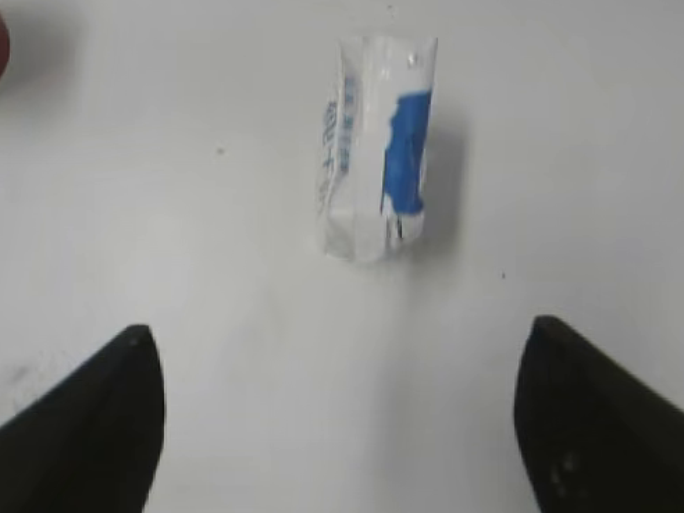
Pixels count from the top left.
From this vantage point, how far off is the spot at [370, 428] in centimeters?
About 28.7 centimetres.

Report the point-to-point distance between the spot at [153, 34] and the spot at [462, 224]. (in centimeters)
About 16.2 centimetres.

What's the distance from my viewpoint to the spot at [198, 75] in centimeters?
About 30.4 centimetres.

Camera distance of the spot at [153, 34] in centimeters?
About 30.7 centimetres.

Would you say the spot at [232, 508] is behind the spot at [410, 225], depth-wise, from the camera's view? Reply YES or NO.
YES.

Estimate the camera's range to the spot at [339, 310]. (in centimeters)
About 29.2 centimetres.

How far back from the lens is the spot at [462, 224] in centimeters?
About 29.1 centimetres.

